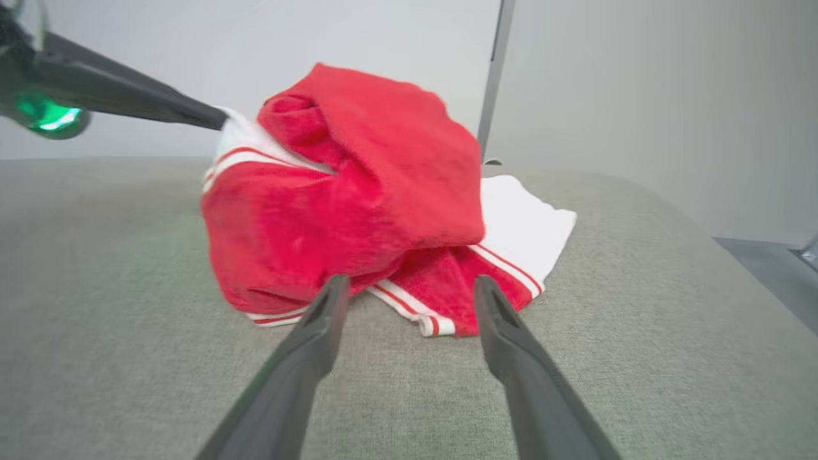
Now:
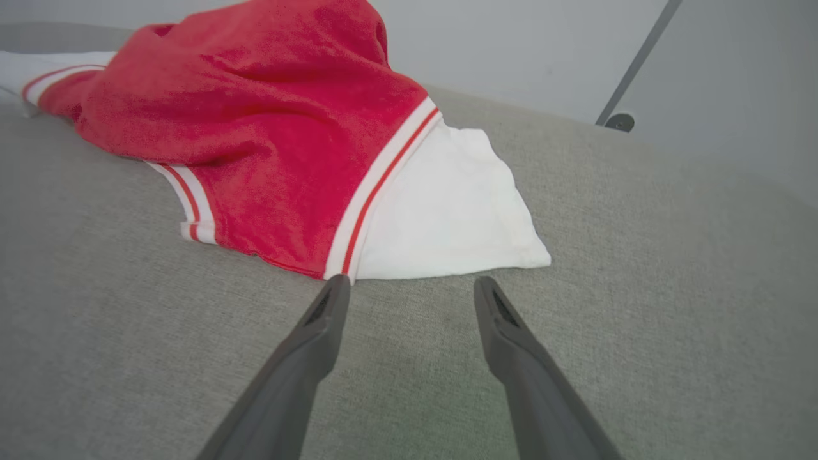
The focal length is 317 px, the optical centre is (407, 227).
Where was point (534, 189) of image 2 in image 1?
hidden
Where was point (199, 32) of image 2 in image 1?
moved
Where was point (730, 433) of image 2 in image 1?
[601, 333]
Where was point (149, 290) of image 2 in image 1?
[58, 344]
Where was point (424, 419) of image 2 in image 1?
[336, 383]
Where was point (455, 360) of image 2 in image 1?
[359, 331]
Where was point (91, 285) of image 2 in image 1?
out of view
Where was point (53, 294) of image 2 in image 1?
out of view
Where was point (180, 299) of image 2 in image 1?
[91, 345]
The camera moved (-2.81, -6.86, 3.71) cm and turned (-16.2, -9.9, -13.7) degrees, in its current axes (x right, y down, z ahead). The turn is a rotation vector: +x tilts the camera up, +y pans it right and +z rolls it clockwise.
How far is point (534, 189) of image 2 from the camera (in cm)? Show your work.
In image 1: hidden, so can't triangulate
Estimated depth: about 25.0 cm
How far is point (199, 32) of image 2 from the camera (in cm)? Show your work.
In image 1: it moved, so can't triangulate
Estimated depth: about 21.1 cm
